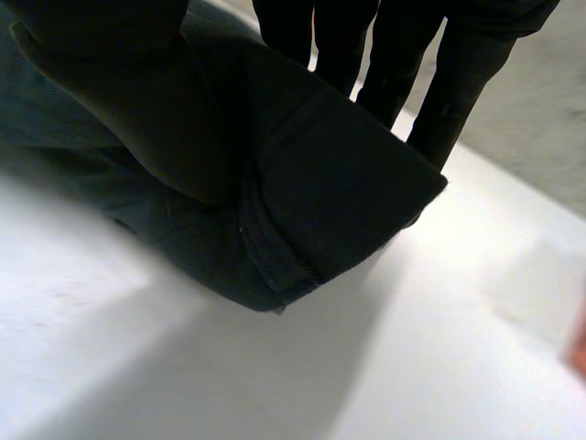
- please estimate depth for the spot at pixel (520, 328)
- 22.0 cm
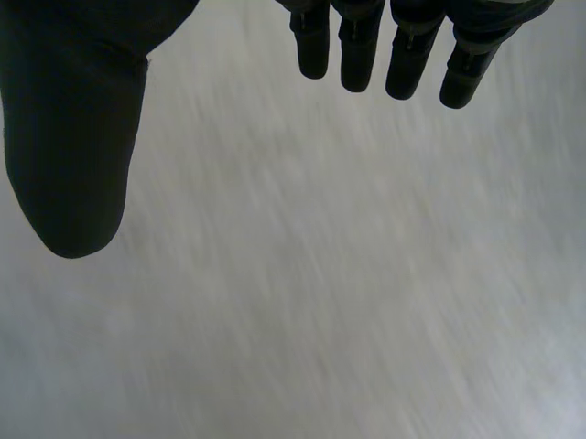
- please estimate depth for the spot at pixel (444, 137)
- 76.4 cm
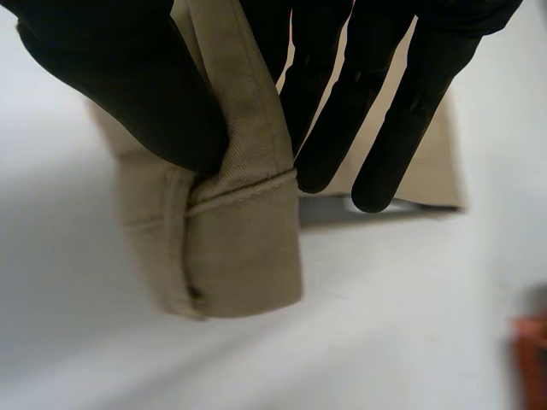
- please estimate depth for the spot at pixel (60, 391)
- 15.0 cm
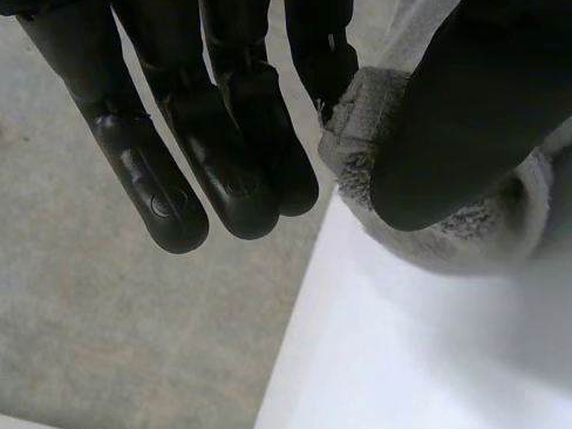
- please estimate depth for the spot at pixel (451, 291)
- 23.6 cm
